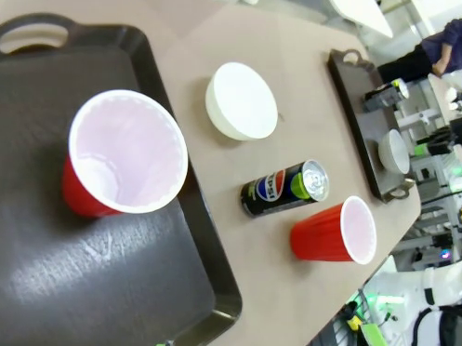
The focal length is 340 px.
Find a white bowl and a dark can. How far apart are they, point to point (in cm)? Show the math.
White bowl: at (242, 108), depth ≈ 46.8 cm
Dark can: at (301, 183), depth ≈ 38.8 cm
Offset in the image plane ≈ 13.6 cm
Depth offset = 46.8 - 38.8 = 8.0 cm
Total distance = sqrt(offset in the image plane^2 + depth offset^2) = sqrt(13.6^2 + 8.0^2) = 15.8 cm
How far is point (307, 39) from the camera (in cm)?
69.8
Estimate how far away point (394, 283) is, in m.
0.88
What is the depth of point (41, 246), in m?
0.28
